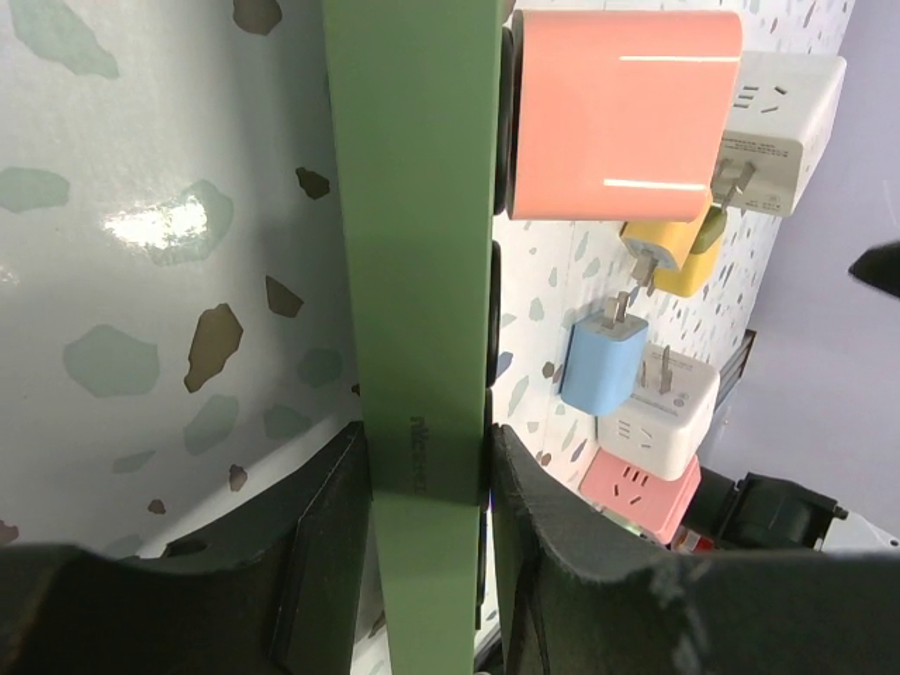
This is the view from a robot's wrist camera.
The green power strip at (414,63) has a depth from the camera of 87 mm.
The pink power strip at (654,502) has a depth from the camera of 358 mm.
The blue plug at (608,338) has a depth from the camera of 261 mm.
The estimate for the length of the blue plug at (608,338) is 60 mm.
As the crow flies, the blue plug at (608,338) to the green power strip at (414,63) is 196 mm.
